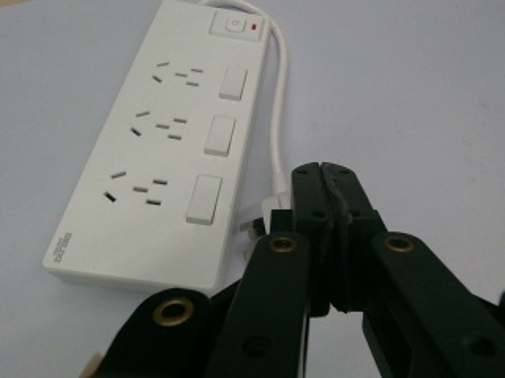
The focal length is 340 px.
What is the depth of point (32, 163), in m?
0.213
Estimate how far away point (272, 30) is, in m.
0.291
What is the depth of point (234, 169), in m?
0.200
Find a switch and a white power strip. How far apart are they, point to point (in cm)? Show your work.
Switch: at (202, 205), depth ≈ 18.6 cm
White power strip: at (144, 232), depth ≈ 17.8 cm
Gap in the image plane ≈ 3.1 cm
Depth gap = 18.6 − 17.8 = 0.8 cm
Distance = √(gap in the image plane² + depth gap²) = √(3.1² + 0.8²) = 3.2 cm
